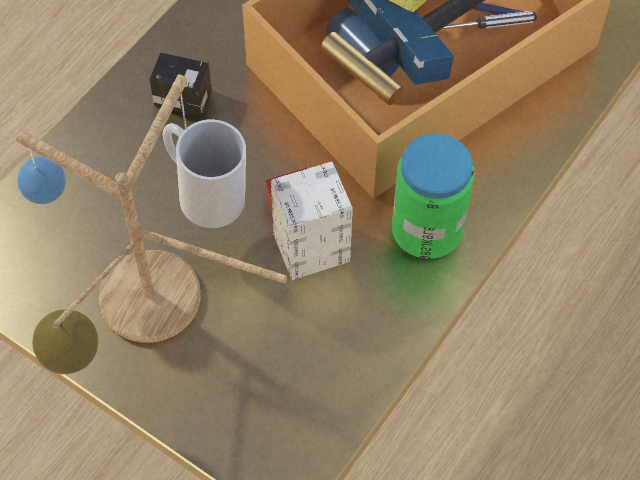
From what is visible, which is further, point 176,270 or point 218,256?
point 176,270

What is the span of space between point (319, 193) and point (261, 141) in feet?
0.69

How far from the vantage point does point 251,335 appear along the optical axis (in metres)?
1.50

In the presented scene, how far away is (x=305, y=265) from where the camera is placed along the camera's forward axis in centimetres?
151.4

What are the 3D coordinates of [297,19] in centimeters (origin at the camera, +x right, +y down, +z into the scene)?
(-2.9, -28.5, 167.7)

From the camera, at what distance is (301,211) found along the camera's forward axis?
1436mm

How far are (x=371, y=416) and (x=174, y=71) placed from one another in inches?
19.63

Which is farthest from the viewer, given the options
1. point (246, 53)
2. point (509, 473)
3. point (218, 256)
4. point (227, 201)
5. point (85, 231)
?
point (509, 473)

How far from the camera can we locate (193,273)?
1523 mm

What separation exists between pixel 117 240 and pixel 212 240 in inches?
4.49

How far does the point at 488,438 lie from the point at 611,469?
8.58 inches

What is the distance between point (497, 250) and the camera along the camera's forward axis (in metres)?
1.56

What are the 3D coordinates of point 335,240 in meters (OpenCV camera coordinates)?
(0.018, 0.001, 1.489)

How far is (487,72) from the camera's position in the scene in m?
1.54

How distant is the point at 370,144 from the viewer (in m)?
1.50

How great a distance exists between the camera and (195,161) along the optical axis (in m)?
1.48

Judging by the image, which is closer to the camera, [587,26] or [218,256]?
[218,256]
